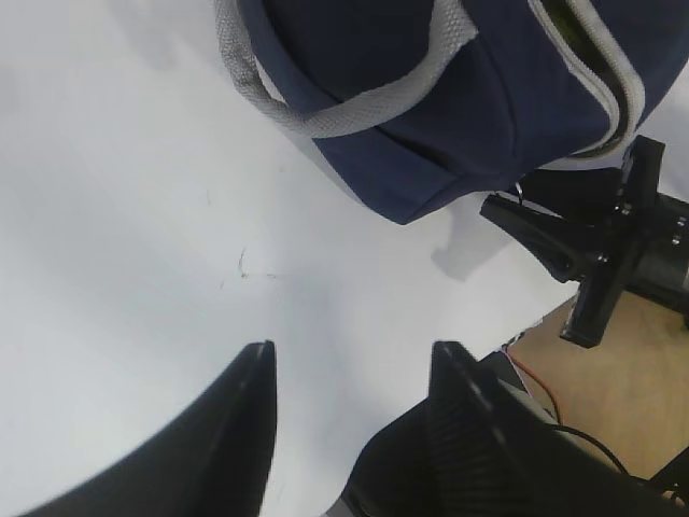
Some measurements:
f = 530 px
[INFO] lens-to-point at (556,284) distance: 417 mm
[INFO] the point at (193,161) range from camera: 358 mm
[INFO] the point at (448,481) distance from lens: 104 mm
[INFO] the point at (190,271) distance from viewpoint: 354 mm
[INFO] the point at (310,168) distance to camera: 374 mm
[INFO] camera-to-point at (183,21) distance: 364 mm
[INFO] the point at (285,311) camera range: 366 mm
